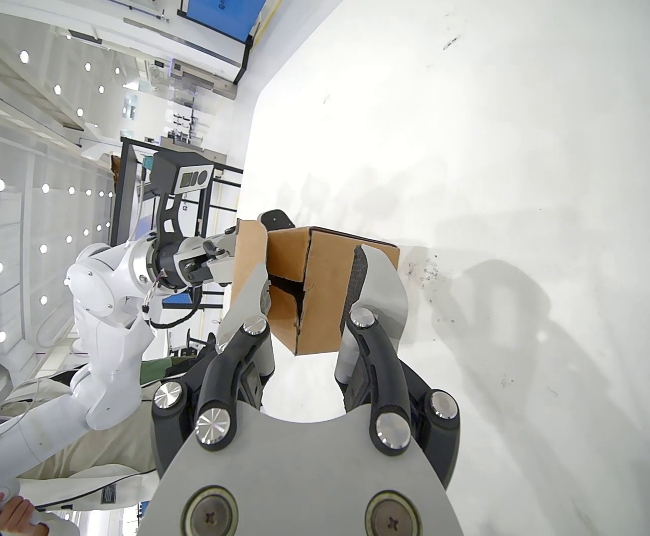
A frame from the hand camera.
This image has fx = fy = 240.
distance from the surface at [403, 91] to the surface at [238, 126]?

3.944 metres

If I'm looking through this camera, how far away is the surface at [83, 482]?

0.633 metres

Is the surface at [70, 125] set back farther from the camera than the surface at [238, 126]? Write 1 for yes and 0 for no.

1

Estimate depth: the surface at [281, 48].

2.426 metres

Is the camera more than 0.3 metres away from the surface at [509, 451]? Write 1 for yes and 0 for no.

0

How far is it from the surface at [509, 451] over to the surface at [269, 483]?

0.134 metres

